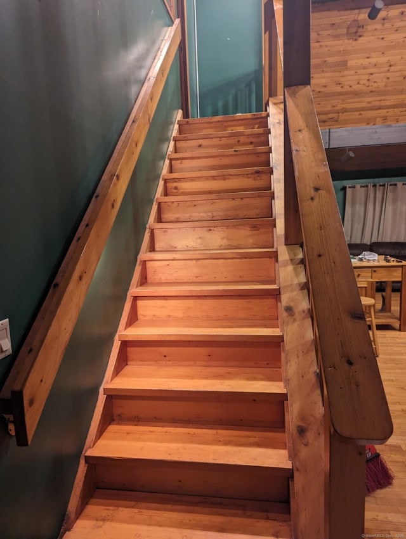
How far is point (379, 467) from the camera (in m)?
1.649
